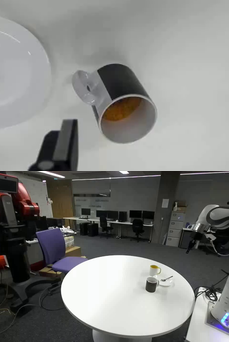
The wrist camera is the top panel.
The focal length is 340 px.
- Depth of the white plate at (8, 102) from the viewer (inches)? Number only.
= 21.1
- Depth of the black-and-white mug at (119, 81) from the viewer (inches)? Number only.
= 19.5
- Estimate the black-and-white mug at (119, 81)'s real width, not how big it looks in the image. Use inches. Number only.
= 3.2
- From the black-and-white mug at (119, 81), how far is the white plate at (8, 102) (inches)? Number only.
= 7.1
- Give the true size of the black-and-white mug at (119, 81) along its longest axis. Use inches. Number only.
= 5.0
